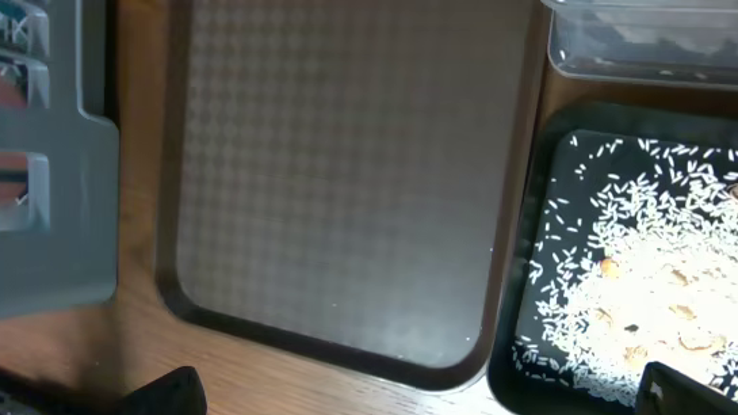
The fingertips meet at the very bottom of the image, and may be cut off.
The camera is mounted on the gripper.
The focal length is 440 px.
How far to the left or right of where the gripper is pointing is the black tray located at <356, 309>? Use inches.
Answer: left 1.7 inches
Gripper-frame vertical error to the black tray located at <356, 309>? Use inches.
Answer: down 4.4 inches
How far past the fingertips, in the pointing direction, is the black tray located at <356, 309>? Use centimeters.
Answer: 20.8 centimeters
